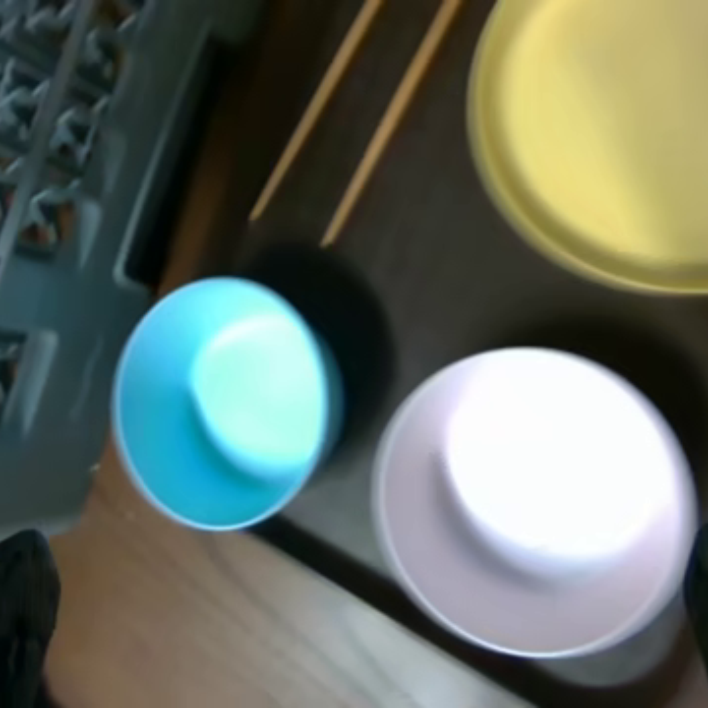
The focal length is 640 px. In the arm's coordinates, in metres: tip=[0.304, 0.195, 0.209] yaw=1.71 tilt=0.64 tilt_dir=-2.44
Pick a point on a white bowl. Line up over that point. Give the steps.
White bowl: pixel (535, 498)
Spot straight below the gripper: (529, 475)
Offset right in the image ≈ 0.003 m
Offset up in the image ≈ -0.009 m
Image right, in the arm's axes = (cos(yaw), sin(yaw)) = (cos(1.71), sin(1.71)) = (-0.139, 0.990)
Image up, in the arm's axes = (-sin(yaw), cos(yaw)) = (-0.990, -0.139)
Move = offset right × image right + offset up × image up = 0.003 × (-0.139, 0.990) + (-0.009) × (-0.990, -0.139) = (0.008, 0.004) m
Goal = tip + move = (0.304, 0.195) + (0.008, 0.004) = (0.312, 0.199) m
Distance to move = √(0.008² + 0.004²) = 0.009 m
Lined up before moving (within 0.02 m)? 0.009 < 0.02, so yes
